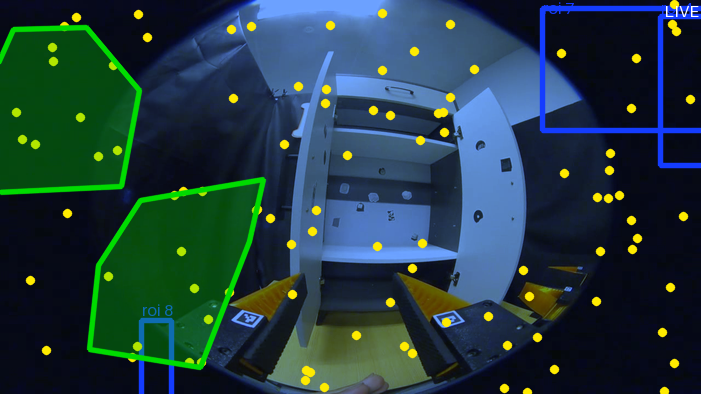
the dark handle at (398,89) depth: 50 cm
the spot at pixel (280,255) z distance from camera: 82 cm
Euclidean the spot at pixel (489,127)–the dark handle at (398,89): 36 cm
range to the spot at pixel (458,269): 45 cm
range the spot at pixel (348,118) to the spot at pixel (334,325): 94 cm
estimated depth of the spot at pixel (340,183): 76 cm
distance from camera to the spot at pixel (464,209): 47 cm
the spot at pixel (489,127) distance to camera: 32 cm
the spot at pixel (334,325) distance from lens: 49 cm
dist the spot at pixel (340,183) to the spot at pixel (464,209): 51 cm
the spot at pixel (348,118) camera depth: 67 cm
